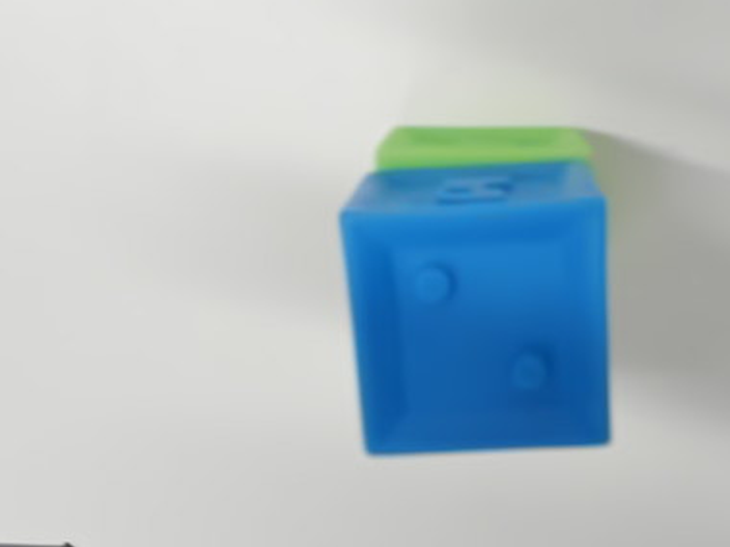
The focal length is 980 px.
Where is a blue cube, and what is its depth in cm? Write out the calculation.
Location: (474, 261)
Edge pixels: (352, 312), (605, 301)
Size in pixels = √((605 - 352)² + (312 - 301)²) = 253 px
Real size ≈ 5.2 cm
Distance from the camera = focal length · real size / size in pixels = 980 · 5.2 / 253 = 20.1 cm
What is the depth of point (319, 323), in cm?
31.7
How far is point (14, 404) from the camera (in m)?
0.33
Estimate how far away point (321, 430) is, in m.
0.33
